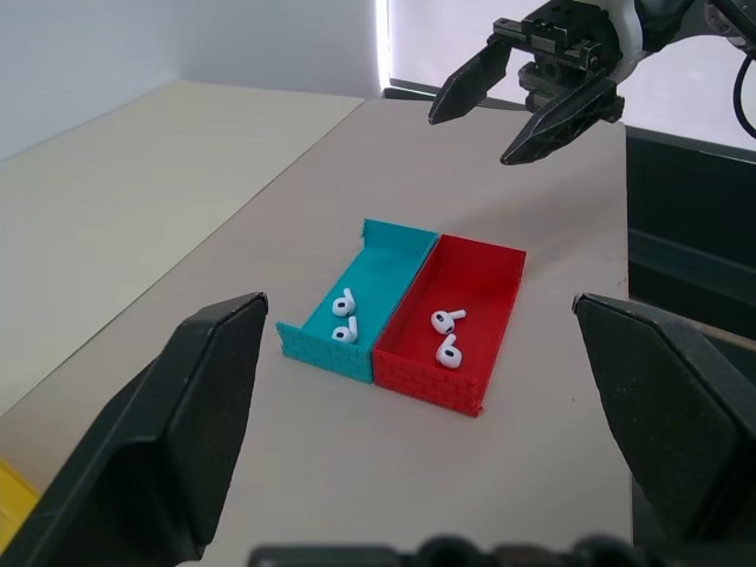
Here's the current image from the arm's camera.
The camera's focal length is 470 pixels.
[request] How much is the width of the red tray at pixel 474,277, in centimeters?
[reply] approximately 7.5 centimeters
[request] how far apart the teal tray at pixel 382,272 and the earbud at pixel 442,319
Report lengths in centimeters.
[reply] approximately 7.6 centimeters
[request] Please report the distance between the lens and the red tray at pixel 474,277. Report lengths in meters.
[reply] approximately 0.382 meters
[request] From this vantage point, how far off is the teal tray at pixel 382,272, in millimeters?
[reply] approximately 392 millimeters
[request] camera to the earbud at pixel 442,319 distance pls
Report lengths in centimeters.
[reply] approximately 34.0 centimeters
